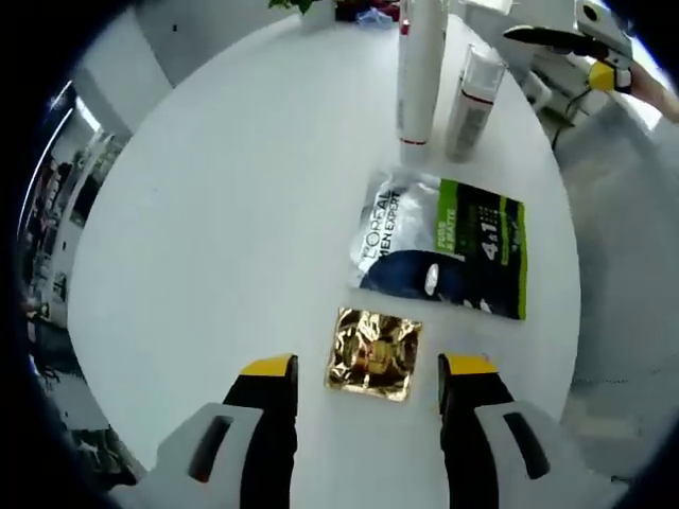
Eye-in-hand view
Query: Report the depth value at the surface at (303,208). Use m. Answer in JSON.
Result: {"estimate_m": 0.198}
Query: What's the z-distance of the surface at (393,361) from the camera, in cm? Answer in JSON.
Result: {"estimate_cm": 15.4}
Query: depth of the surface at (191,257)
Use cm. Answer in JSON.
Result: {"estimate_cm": 19.2}
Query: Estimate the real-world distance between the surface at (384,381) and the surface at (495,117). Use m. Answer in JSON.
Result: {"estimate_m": 0.361}
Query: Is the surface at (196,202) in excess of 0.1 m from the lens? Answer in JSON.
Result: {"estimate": true}
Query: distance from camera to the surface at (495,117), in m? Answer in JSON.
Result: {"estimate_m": 0.234}
